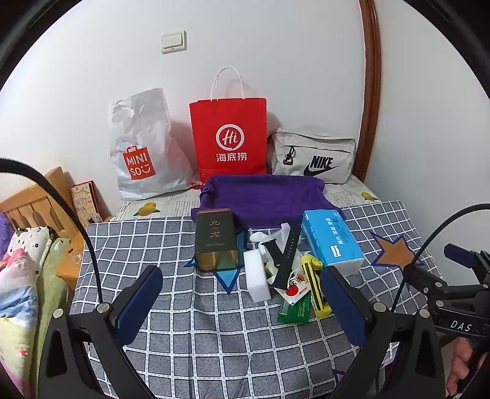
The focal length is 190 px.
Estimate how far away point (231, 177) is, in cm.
58.9
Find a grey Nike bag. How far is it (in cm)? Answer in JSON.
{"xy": [312, 156], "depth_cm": 57.2}
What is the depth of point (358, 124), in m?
0.673
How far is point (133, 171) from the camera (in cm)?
47.4
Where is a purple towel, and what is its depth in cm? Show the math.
Position in the image: (263, 196)
Opposite edges: (199, 204), (331, 202)
Span in pixels = √((331 - 199)² + (204 - 202)²) = 132 px
Actual span ≈ 34.7 cm
Depth = focal length × actual span / span in pixels = 190 × 34.7 / 132 = 49.9 cm
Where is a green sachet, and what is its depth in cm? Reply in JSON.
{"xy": [295, 307], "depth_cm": 28.2}
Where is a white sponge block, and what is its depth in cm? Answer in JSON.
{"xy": [255, 276], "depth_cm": 28.2}
